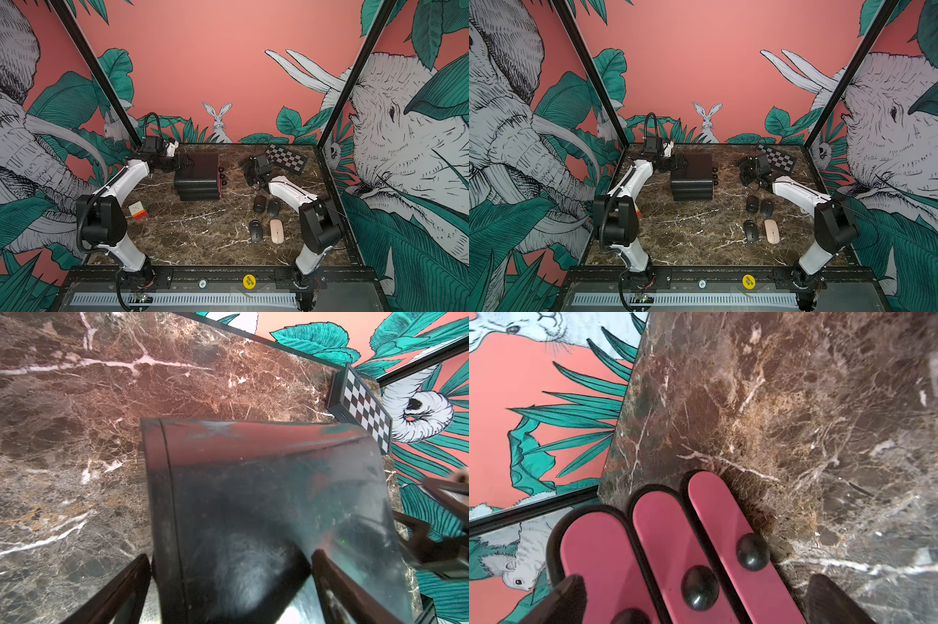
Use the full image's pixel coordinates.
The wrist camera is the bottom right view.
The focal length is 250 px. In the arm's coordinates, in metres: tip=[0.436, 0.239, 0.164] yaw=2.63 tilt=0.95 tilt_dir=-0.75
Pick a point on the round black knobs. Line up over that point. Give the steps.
Round black knobs: at (699, 587)
Spot straight below the gripper: (862, 484)
Offset right in the image: about -0.059 m
Offset up in the image: about -0.074 m
Image right, in the arm's axes = (cos(yaw), sin(yaw)) = (cos(2.63), sin(2.63)) = (-0.872, 0.490)
Image up, in the arm's axes = (-sin(yaw), cos(yaw)) = (-0.490, -0.872)
Move = offset right * image right + offset up * image up = -0.059 * (-0.872, 0.490) + (-0.074) * (-0.490, -0.872) = (0.088, 0.036) m
Goal = tip + move = (0.436, 0.239) + (0.088, 0.036) = (0.524, 0.275) m
Length of the move = sqrt(0.088^2 + 0.036^2) = 0.095 m
Lined up already (within 0.02 m)? 0.095 >= 0.02, so no
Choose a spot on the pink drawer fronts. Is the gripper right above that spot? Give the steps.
Pink drawer fronts: at (660, 534)
Spot straight below the gripper: (862, 484)
Offset right in the image: about -0.112 m
Offset up in the image: about -0.060 m
Image right, in the arm's axes = (cos(yaw), sin(yaw)) = (cos(2.63), sin(2.63)) = (-0.872, 0.490)
Image up, in the arm's axes = (-sin(yaw), cos(yaw)) = (-0.490, -0.872)
Move = offset right * image right + offset up * image up = -0.112 * (-0.872, 0.490) + (-0.060) * (-0.490, -0.872) = (0.127, -0.003) m
Goal = tip + move = (0.436, 0.239) + (0.127, -0.003) = (0.563, 0.236) m
Length of the move = sqrt(0.127^2 + (-0.003)^2) = 0.127 m
Lined up (within 0.02 m)? 0.127 >= 0.02, so no
